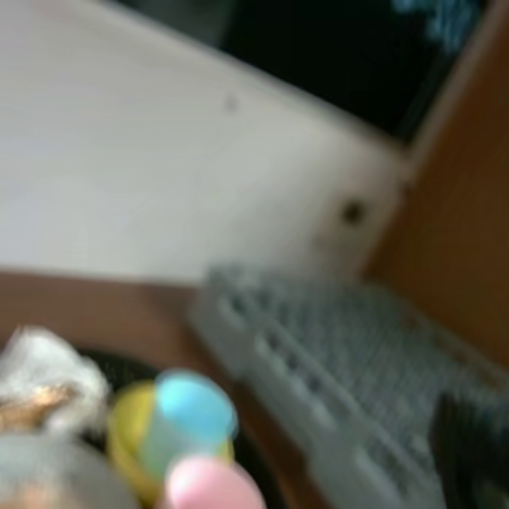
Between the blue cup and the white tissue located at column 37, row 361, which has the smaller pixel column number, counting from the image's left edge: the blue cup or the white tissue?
The white tissue

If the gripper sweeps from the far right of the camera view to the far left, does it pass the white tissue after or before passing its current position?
After

